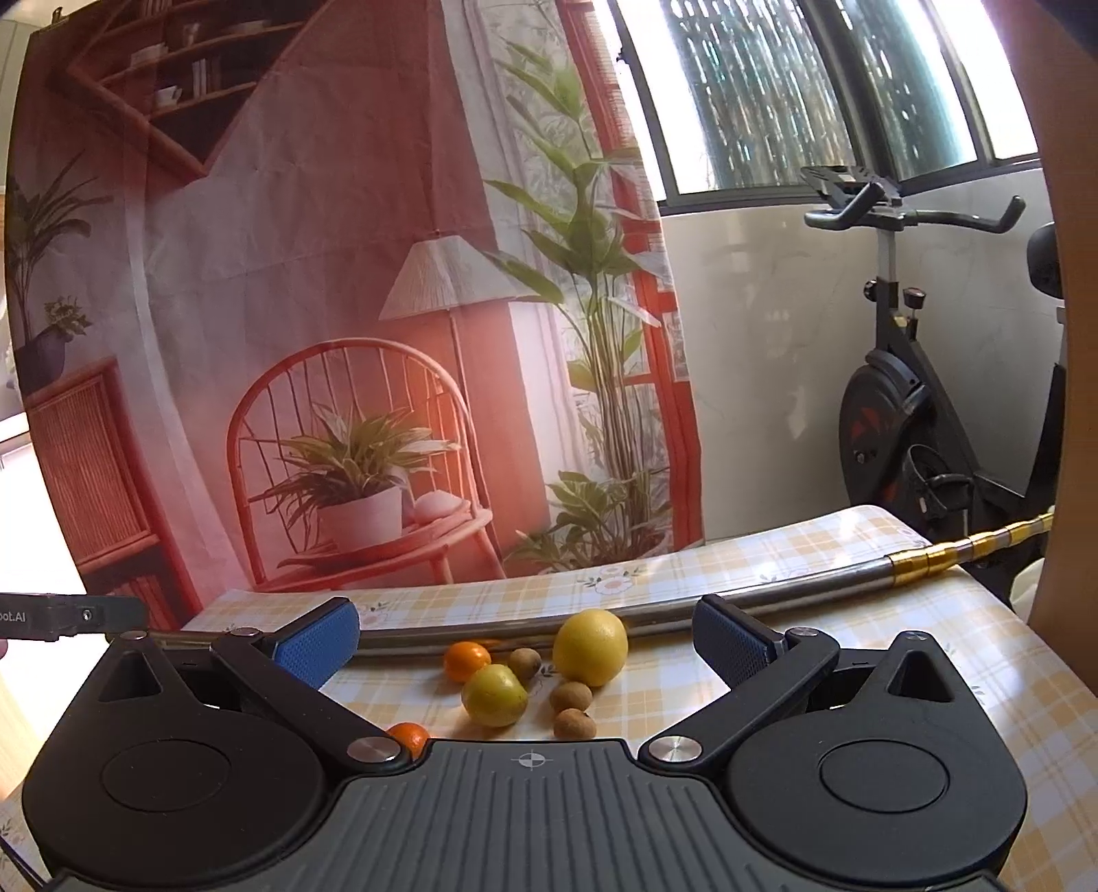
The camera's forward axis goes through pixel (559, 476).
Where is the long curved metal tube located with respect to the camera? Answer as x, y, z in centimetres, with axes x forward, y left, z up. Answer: (34.8, -31.9, -7.4)
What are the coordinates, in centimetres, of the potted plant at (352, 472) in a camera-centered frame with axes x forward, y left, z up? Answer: (77.0, 27.3, 1.5)
